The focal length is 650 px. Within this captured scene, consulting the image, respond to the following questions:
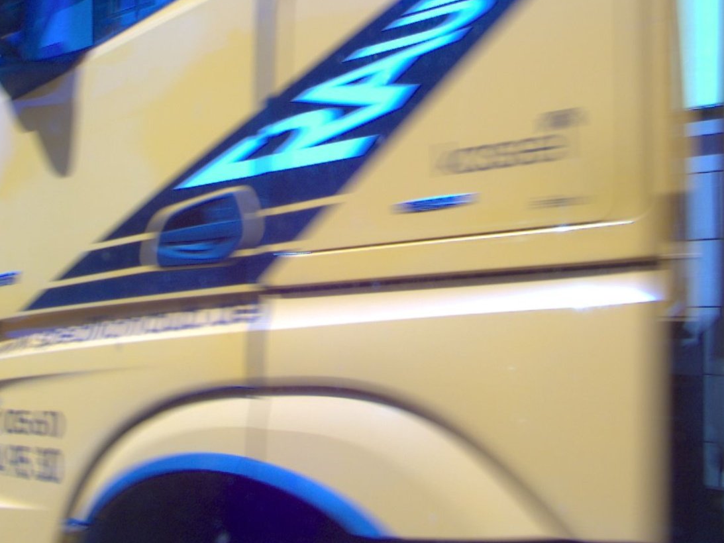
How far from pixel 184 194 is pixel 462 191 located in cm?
66

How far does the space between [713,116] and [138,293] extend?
4.38ft

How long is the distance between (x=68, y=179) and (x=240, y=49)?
0.79 metres

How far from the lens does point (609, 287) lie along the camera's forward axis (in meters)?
1.18

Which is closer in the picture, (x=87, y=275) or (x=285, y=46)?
(x=285, y=46)

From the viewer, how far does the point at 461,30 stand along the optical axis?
3.99 ft

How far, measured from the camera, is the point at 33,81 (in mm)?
1934

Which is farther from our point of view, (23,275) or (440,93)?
(23,275)

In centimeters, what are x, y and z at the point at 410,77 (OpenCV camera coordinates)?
(10, -38, 135)

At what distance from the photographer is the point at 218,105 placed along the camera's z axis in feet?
4.36

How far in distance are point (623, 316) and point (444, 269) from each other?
16.0 inches

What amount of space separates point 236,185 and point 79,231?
2.14 feet

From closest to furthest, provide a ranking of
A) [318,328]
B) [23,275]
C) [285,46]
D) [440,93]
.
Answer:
[285,46], [440,93], [318,328], [23,275]

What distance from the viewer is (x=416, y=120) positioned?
135 cm

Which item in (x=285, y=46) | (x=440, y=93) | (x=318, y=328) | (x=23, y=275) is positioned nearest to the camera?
(x=285, y=46)

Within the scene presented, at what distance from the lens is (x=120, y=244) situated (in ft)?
5.48

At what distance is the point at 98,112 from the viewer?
65.6 inches

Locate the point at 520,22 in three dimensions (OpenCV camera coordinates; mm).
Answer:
(289, -439, 1243)

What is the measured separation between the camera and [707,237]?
1.38m

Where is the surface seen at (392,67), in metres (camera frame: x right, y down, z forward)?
(0.06, -0.40, 1.38)

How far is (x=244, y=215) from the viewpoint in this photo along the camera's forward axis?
4.10 feet

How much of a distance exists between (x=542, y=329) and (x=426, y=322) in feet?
0.87

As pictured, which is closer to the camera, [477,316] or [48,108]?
[477,316]
